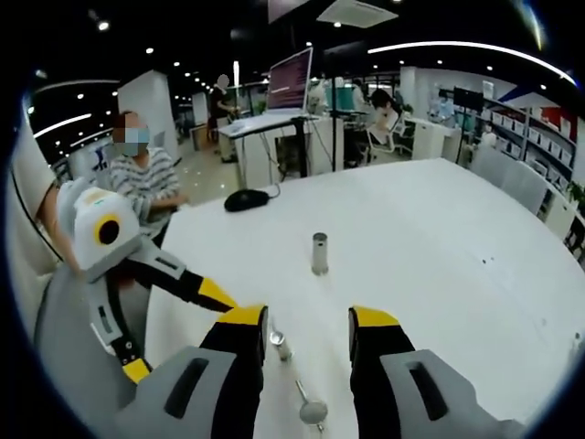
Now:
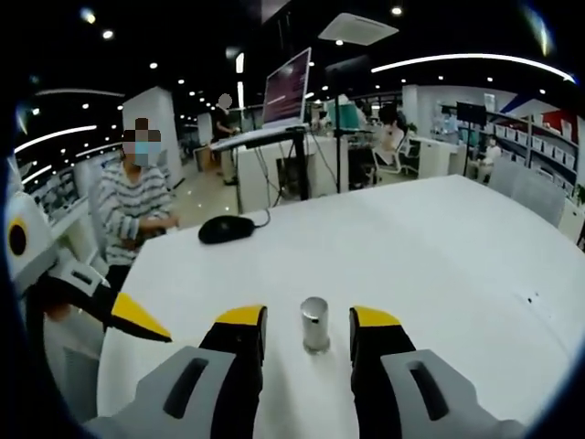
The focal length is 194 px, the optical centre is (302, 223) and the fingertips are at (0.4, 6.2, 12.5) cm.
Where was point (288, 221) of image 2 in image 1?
[295, 194]
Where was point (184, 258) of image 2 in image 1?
[211, 226]
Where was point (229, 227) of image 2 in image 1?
[249, 197]
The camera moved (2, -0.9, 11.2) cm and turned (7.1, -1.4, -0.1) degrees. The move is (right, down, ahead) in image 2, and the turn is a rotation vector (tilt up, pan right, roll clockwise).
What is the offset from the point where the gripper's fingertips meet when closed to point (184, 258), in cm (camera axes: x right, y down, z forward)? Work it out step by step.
Same point in image 1: (211, 226)
Lens distortion: too large to triangulate
Depth ≈ 28.9 cm
Right of the camera ≈ -20.6 cm
Down from the camera ≈ 6.1 cm
From the fingertips = (right, down, depth) − fingertips = (-20.6, 6.1, 28.9) − (0.4, 6.2, 12.5) = (-21.0, -0.1, 16.4) cm
Is that point where the fingertips would close? no
